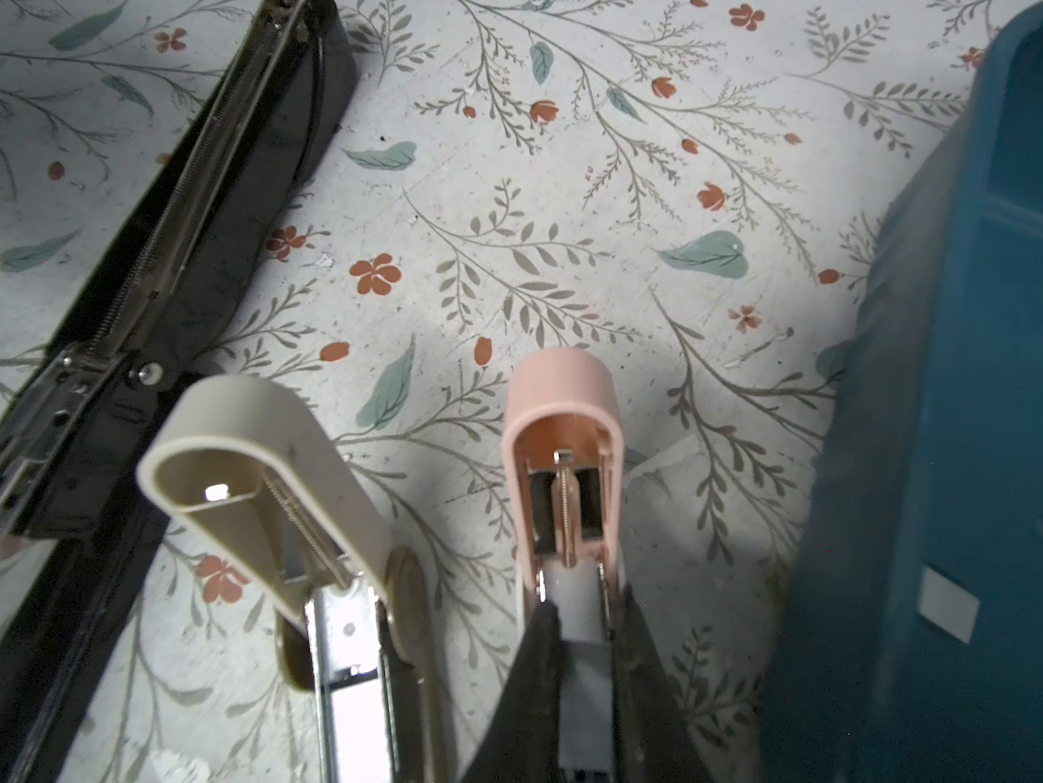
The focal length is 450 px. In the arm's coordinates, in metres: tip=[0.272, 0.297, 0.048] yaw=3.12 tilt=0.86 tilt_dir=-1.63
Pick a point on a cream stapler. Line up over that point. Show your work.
Cream stapler: pixel (261, 466)
Where the gripper would land: (583, 627)
Gap right in the image ≈ -0.057 m
Gap up in the image ≈ 0.027 m
Image right, in the arm's axes = (cos(yaw), sin(yaw)) = (cos(3.12), sin(3.12)) = (-1.000, 0.022)
Image up, in the arm's axes = (-sin(yaw), cos(yaw)) = (-0.022, -1.000)
Move = gap right × image right + gap up × image up = -0.057 × (-1.000, 0.022) + 0.027 × (-0.022, -1.000) = (0.056, -0.028) m
Target = tip + move = (0.272, 0.297) + (0.056, -0.028) = (0.328, 0.269) m
Length of the move = √(0.056² + (-0.028)²) = 0.063 m
Lined up to begin with (within 0.02 m)? 0.063 ≥ 0.02, so no
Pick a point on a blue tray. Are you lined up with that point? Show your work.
Blue tray: pixel (1013, 466)
Where the gripper would land: (583, 627)
Gap right in the image ≈ 0.139 m
Gap up in the image ≈ 0.038 m
Image right, in the arm's axes = (cos(yaw), sin(yaw)) = (cos(3.12), sin(3.12)) = (-1.000, 0.022)
Image up, in the arm's axes = (-sin(yaw), cos(yaw)) = (-0.022, -1.000)
Move = gap right × image right + gap up × image up = 0.139 × (-1.000, 0.022) + 0.038 × (-0.022, -1.000) = (-0.140, -0.035) m
Target = tip + move = (0.272, 0.297) + (-0.140, -0.035) = (0.132, 0.262) m
Length of the move = √((-0.140)² + (-0.035)²) = 0.144 m
Lined up (within 0.02 m)? 0.144 ≥ 0.02, so no
